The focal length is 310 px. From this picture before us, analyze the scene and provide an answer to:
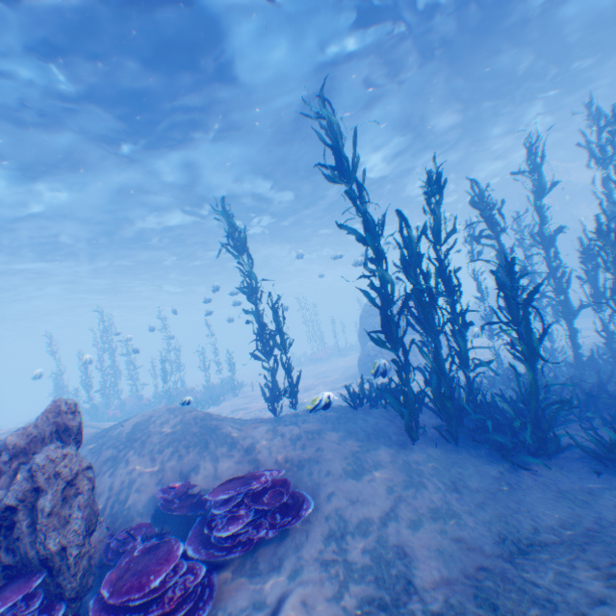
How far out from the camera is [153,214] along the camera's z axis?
19.9 m

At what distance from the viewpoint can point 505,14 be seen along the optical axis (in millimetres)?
10859

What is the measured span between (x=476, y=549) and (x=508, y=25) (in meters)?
16.2

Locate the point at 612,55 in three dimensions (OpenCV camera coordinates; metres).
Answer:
(13.93, -11.55, 14.09)

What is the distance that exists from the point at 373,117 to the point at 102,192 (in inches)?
570

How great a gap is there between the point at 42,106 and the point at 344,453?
14650 mm

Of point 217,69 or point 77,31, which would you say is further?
point 217,69

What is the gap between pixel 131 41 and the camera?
360 inches

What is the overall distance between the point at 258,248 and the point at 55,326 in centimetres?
4238

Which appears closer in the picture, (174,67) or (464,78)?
(174,67)

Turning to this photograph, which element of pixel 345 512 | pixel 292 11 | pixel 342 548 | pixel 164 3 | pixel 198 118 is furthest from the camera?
pixel 198 118

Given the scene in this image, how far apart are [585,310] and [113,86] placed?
3051 cm

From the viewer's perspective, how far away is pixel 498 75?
13.8m

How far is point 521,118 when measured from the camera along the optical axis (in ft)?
58.3

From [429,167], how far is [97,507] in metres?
24.3

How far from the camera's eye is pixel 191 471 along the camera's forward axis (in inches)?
246

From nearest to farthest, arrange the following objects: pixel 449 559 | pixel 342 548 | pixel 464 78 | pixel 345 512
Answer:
pixel 449 559
pixel 342 548
pixel 345 512
pixel 464 78

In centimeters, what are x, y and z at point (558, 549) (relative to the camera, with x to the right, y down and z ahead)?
(298, 287, 366)

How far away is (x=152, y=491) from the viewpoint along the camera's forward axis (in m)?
5.92

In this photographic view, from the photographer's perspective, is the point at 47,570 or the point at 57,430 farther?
the point at 57,430

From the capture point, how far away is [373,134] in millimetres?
16266

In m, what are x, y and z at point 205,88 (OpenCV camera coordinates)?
(-3.75, -8.04, 11.26)

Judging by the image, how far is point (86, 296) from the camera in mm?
36469
